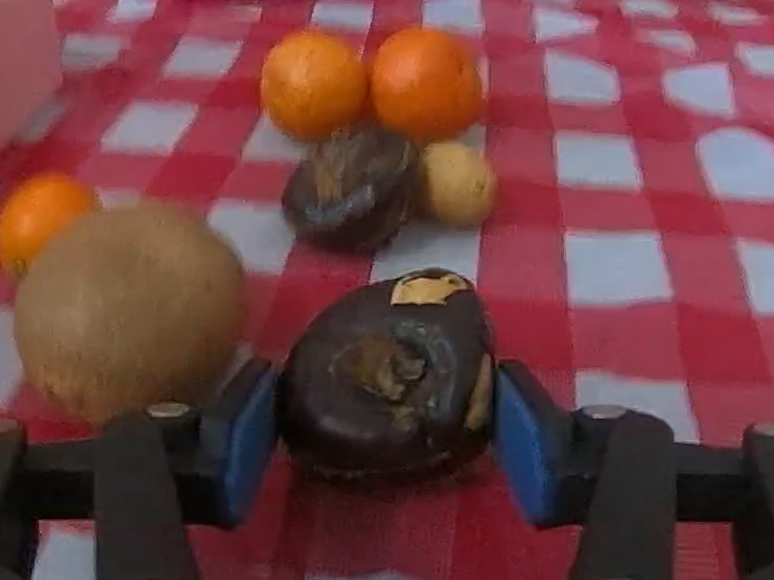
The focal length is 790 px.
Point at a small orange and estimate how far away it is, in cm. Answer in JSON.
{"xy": [426, 86], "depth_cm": 24.3}
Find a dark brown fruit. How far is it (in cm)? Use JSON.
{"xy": [385, 391], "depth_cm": 12.3}
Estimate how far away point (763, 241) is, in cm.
21.7
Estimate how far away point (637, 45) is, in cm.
33.0
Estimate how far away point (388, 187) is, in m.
0.199
